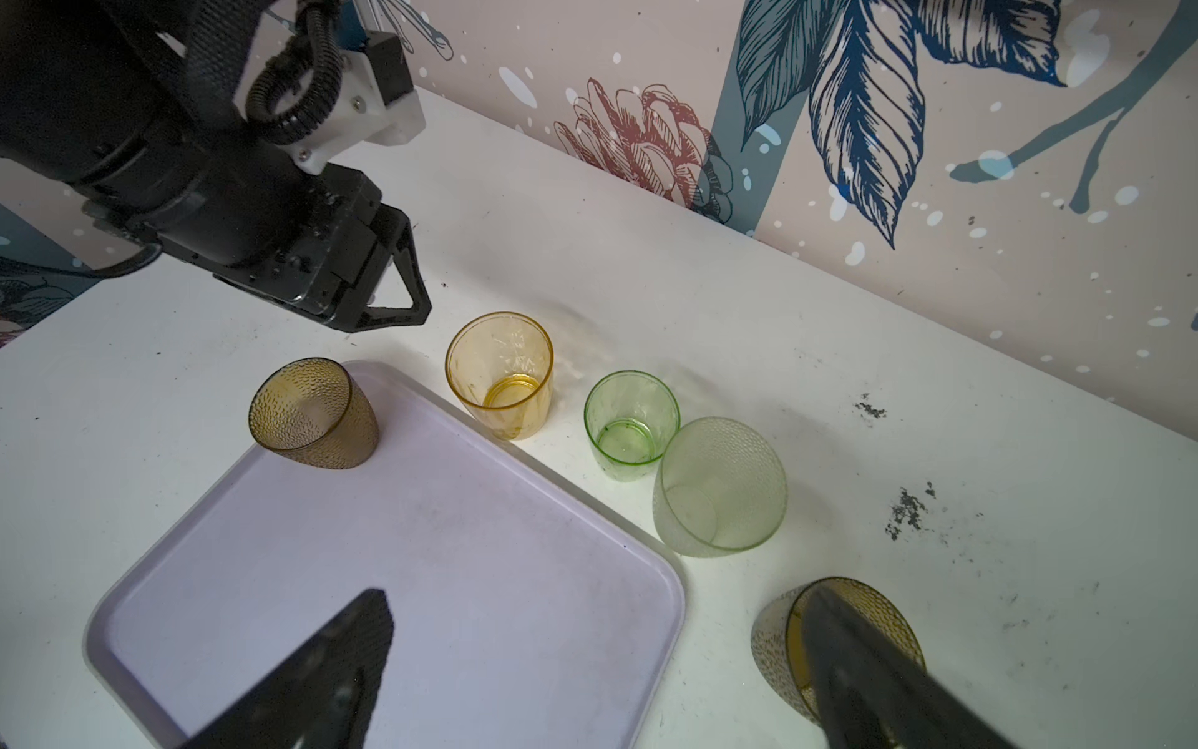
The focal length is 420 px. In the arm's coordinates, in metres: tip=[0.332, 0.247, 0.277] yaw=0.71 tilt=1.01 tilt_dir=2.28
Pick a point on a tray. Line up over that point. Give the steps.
Tray: pixel (538, 607)
Where the gripper would land: (593, 631)
Error right in the image ≈ -0.043 m
Error up in the image ≈ 0.016 m
Image right, in the arm's axes = (cos(yaw), sin(yaw)) = (cos(0.71), sin(0.71)) = (0.758, 0.652)
Image up, in the arm's axes = (-sin(yaw), cos(yaw)) = (-0.652, 0.758)
Move = error right · image right + error up · image up = -0.043 · (0.758, 0.652) + 0.016 · (-0.652, 0.758) = (-0.043, -0.016) m
Target = tip + move = (0.332, 0.247) + (-0.043, -0.016) = (0.289, 0.231) m
Distance to move = √((-0.043)² + (-0.016)²) = 0.046 m
Already lined up (within 0.02 m)? 0.046 ≥ 0.02, so no
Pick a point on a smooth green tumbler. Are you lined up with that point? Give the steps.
Smooth green tumbler: pixel (629, 412)
Where the gripper would land: (593, 631)
Error right in the image ≈ 0.034 m
Error up in the image ≈ 0.165 m
Image right, in the arm's axes = (cos(yaw), sin(yaw)) = (cos(0.71), sin(0.71)) = (0.758, 0.652)
Image up, in the arm's axes = (-sin(yaw), cos(yaw)) = (-0.652, 0.758)
Move = error right · image right + error up · image up = 0.034 · (0.758, 0.652) + 0.165 · (-0.652, 0.758) = (-0.082, 0.147) m
Target = tip + move = (0.332, 0.247) + (-0.082, 0.147) = (0.250, 0.394) m
Distance to move = √((-0.082)² + 0.147²) = 0.168 m
Lined up (within 0.02 m)? 0.168 ≥ 0.02, so no
